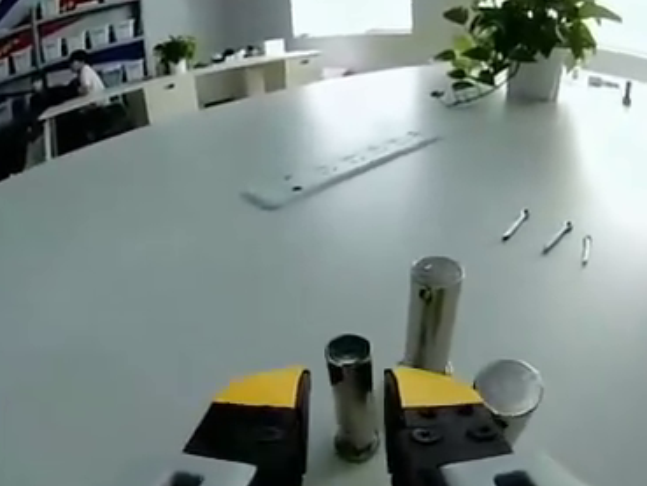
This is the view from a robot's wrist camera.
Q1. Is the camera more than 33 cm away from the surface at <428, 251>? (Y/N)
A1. N

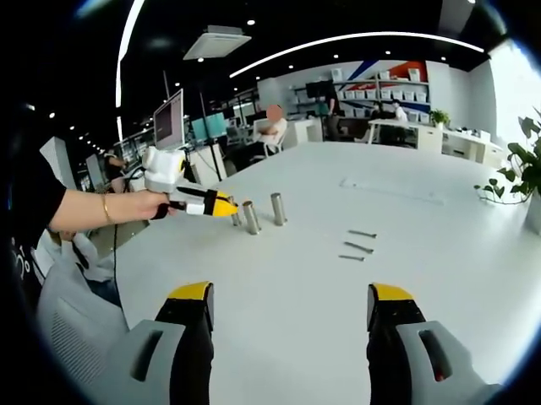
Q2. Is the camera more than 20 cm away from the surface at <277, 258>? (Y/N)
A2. Y

